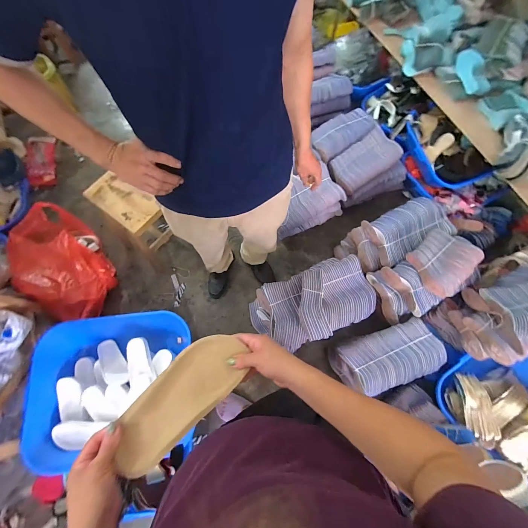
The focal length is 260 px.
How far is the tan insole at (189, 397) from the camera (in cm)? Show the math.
Edges: (243, 342), (116, 470)
True size ≈ 28.9 cm
Apparent size = √((243 − 116)² + (470 − 342)²) = 180 px
Distance from the camera = focal length × true size / apparent size = 260 × 28.9 / 180 = 41.7 cm
